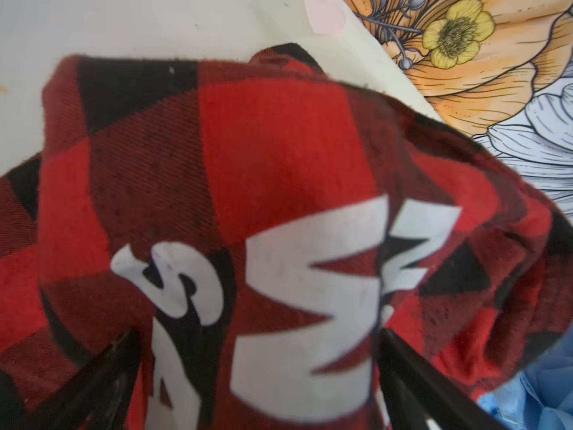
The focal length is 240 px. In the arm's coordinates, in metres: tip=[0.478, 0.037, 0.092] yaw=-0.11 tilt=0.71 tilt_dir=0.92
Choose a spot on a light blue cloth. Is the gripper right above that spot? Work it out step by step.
Light blue cloth: pixel (543, 395)
Going straight down, the gripper lands at: (212, 303)
Error right in the picture ≈ 0.397 m
Error up in the picture ≈ -0.135 m
Picture right, in the arm's axes = (cos(yaw), sin(yaw)) = (cos(-0.11), sin(-0.11)) = (0.994, -0.110)
Picture up, in the arm's axes = (-sin(yaw), cos(yaw)) = (0.110, 0.994)
Move = error right × picture right + error up × picture up = 0.397 × (0.994, -0.110) + (-0.135) × (0.110, 0.994) = (0.380, -0.178) m
Target = tip + move = (0.478, 0.037) + (0.380, -0.178) = (0.858, -0.141) m
Distance to move = √(0.380² + (-0.178)²) = 0.420 m
Lined up (within 0.02 m)? 0.420 ≥ 0.02, so no
